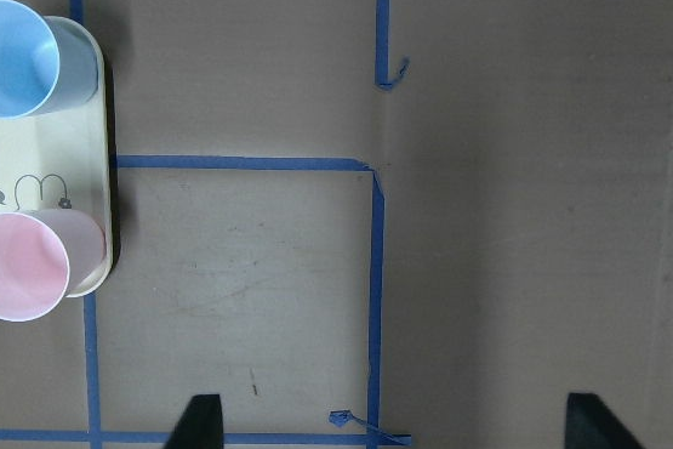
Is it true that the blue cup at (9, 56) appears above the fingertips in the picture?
yes
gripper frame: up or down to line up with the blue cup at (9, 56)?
up
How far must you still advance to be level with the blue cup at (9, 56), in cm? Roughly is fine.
27
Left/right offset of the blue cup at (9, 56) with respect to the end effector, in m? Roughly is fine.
0.27 to the left
